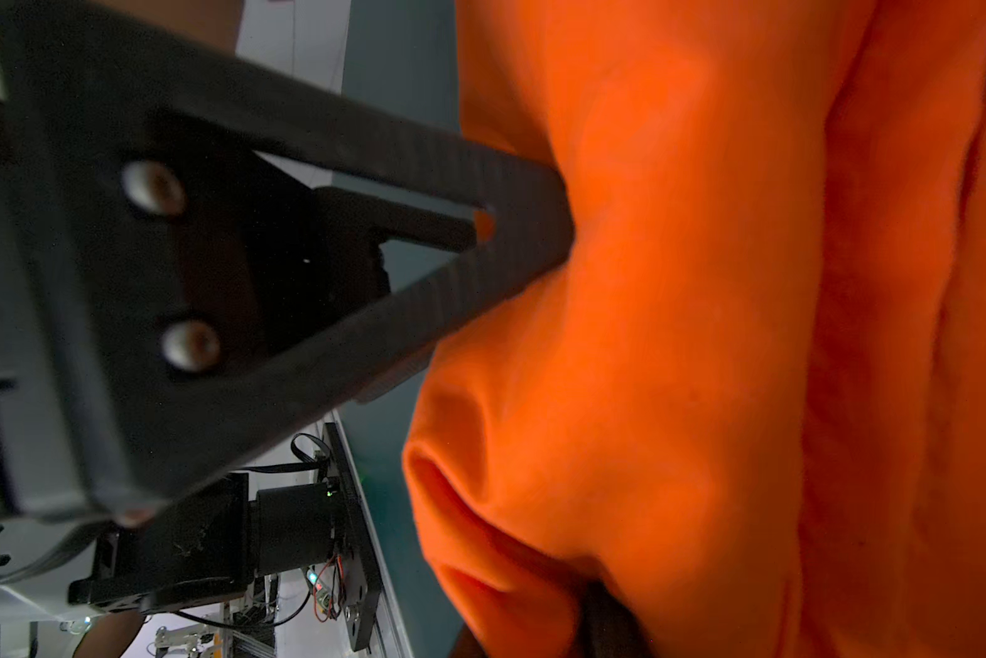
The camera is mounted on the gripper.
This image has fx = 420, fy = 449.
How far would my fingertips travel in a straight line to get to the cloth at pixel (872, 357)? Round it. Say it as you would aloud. eight centimetres
